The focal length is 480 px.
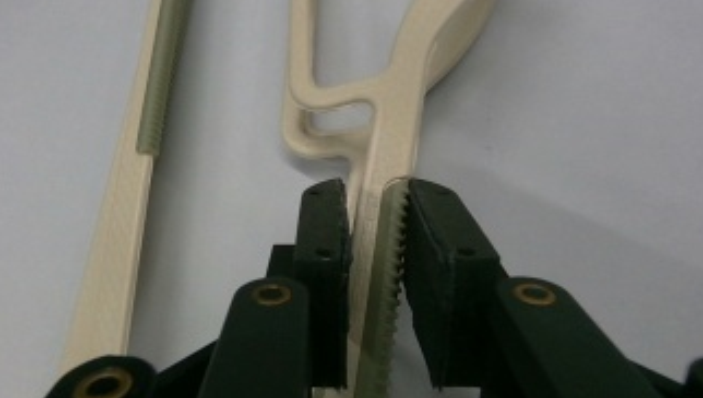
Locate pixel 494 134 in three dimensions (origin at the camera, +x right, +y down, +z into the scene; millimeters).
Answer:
(40, -18, 135)

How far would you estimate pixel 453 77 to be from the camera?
14.4cm

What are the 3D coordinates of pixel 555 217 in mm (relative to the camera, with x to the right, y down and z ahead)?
(52, 5, 123)

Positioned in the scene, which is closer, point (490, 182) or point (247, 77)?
point (490, 182)

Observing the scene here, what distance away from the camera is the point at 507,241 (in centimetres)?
12.2

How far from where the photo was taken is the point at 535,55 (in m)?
0.14

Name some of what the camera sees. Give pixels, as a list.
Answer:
- cream hanger (398, 114)

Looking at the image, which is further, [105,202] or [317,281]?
[105,202]

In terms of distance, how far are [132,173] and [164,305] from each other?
40 mm

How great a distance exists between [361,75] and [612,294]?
0.301ft

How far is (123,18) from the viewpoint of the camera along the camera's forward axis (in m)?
0.19

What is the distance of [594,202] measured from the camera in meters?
0.12

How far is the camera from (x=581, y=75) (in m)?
0.14

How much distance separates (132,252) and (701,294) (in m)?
0.14

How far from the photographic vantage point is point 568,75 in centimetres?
13.8

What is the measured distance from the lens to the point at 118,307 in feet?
0.37

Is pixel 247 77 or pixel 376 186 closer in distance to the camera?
pixel 376 186
